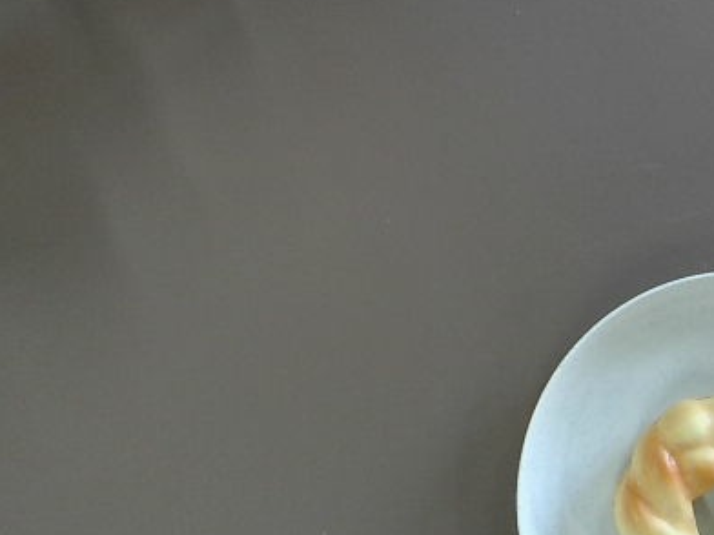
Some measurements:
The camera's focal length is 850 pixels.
<question>From the camera, how far is point [328, 484]?</question>
<answer>Approximately 39.8 centimeters.</answer>
<question>Report the point-to-point distance between point [634, 15] and point [421, 100].</question>
<answer>Approximately 11.5 centimeters.</answer>
<question>Find the distance between point [612, 408] and the camera.</question>
<answer>Approximately 37.8 centimeters.</answer>
